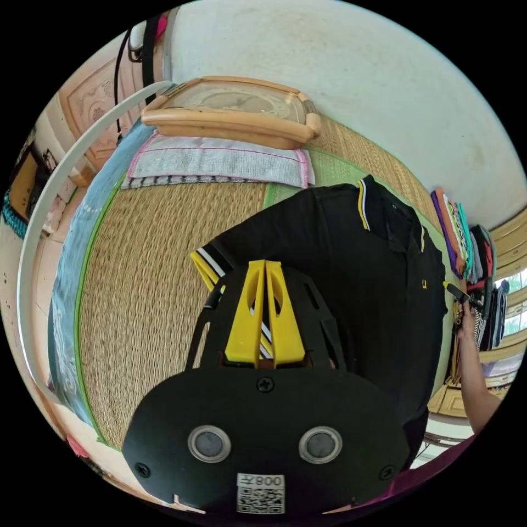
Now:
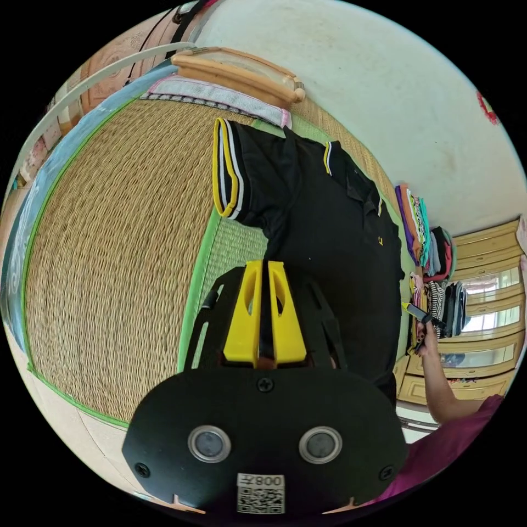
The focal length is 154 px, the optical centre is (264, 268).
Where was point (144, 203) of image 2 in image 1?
[173, 351]
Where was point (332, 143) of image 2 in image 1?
[365, 180]
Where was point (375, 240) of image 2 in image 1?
[419, 289]
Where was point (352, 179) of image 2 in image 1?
[392, 223]
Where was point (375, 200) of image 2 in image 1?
[417, 233]
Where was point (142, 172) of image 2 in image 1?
[157, 315]
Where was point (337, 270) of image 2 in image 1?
[374, 356]
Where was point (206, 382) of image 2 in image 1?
on the gripper
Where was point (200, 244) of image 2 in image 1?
hidden
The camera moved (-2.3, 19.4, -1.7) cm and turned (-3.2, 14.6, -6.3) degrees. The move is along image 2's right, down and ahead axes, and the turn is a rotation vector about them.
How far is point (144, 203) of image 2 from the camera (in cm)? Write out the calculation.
Match in image 1: (173, 351)
Lens distortion: too large to triangulate
Estimated depth ~ 17.4 cm
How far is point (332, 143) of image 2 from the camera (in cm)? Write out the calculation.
Match in image 1: (365, 180)
Lens distortion: too large to triangulate
Estimated depth ~ 38.2 cm
